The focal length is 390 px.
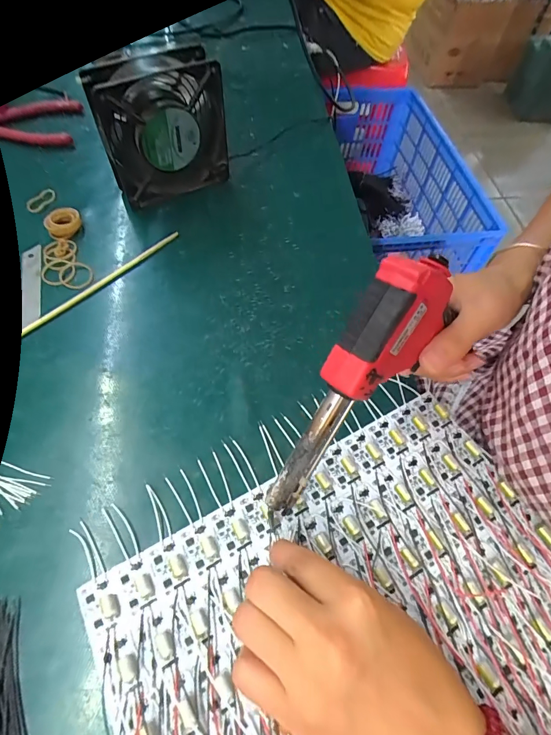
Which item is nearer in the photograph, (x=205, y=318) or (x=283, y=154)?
(x=205, y=318)

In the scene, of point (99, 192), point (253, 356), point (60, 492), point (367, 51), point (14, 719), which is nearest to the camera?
point (14, 719)

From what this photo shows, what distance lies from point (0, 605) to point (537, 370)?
0.358 m

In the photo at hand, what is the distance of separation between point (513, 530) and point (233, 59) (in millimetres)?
677

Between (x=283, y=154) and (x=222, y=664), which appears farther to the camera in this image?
(x=283, y=154)

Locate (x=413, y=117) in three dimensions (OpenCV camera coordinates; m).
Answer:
(0.416, -0.752, 1.185)

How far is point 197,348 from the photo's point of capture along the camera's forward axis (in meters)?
0.348

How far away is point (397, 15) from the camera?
3.177 feet

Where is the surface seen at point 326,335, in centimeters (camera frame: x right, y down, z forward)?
(4.5, -2.8, 35.2)

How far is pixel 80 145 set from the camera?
48.6 centimetres

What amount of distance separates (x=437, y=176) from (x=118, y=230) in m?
0.997

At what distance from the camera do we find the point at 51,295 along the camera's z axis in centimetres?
36.8

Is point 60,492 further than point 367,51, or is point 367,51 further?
point 367,51

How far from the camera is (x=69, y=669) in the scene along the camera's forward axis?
231mm

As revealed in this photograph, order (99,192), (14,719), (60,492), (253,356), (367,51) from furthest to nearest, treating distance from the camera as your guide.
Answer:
(367,51) > (99,192) > (253,356) > (60,492) > (14,719)

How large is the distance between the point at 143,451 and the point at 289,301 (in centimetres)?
18.6

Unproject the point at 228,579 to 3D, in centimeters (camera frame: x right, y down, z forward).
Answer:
(-3.1, 13.7, 25.5)

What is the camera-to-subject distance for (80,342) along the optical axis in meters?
0.345

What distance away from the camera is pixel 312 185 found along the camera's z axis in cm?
45.7

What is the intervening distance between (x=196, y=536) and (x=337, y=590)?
112mm

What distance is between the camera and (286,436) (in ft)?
1.002

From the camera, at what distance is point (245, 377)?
1.089 ft

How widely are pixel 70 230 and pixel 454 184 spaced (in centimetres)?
97.5
